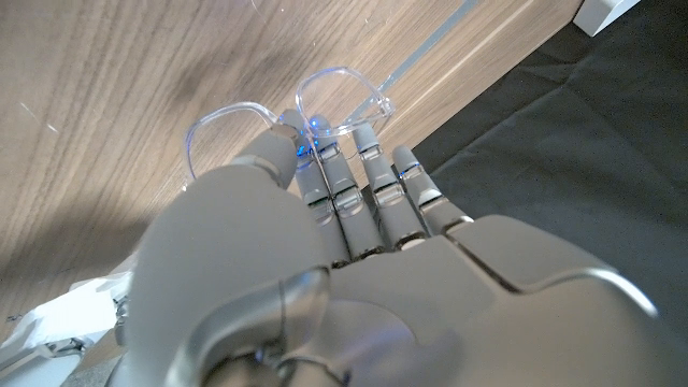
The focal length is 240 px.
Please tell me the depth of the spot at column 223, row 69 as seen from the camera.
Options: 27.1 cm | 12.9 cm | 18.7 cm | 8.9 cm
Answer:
18.7 cm
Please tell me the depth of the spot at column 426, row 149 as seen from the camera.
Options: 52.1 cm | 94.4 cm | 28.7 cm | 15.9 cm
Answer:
52.1 cm
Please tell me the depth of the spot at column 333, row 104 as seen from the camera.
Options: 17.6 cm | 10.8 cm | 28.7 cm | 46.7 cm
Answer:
28.7 cm
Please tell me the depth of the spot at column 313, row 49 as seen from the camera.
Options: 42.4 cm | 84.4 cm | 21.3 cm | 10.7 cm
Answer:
21.3 cm
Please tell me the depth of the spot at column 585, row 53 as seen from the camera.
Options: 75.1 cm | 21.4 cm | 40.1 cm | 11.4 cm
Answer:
40.1 cm
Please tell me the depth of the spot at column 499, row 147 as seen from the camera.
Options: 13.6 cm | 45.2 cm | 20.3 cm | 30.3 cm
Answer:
45.2 cm
